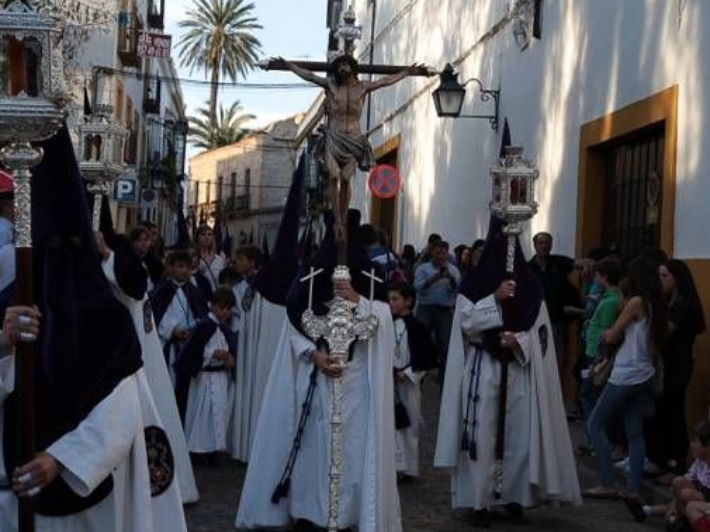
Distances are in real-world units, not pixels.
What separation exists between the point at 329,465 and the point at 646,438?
392cm

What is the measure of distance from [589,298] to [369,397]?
185 inches

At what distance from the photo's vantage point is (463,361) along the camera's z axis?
9.36 metres

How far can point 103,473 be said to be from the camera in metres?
4.32

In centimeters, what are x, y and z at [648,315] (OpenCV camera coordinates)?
(199, 33, 964)

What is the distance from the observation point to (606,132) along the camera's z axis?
13914 millimetres

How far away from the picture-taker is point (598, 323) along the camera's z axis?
1128 cm

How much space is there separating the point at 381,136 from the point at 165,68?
29.2 m

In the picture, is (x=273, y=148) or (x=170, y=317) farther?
(x=273, y=148)

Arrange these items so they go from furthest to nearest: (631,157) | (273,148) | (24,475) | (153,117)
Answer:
(273,148), (153,117), (631,157), (24,475)

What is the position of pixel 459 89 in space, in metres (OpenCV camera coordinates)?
(1.28, -2.19, 17.56)

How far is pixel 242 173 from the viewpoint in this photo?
68.3 meters

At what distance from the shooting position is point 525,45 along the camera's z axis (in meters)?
17.3

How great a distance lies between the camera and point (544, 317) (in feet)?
31.0

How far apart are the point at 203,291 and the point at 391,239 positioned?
53.2 feet

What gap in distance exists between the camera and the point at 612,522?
9427mm

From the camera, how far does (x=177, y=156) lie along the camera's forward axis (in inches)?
1742

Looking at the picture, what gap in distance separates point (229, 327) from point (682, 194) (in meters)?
3.92

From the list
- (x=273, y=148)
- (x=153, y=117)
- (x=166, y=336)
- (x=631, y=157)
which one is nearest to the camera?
(x=166, y=336)

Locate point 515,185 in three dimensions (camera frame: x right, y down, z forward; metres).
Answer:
(1.04, -0.52, 9.20)

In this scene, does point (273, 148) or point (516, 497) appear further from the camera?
point (273, 148)

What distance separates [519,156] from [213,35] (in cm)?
5489

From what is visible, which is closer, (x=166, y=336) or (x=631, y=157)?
(x=166, y=336)
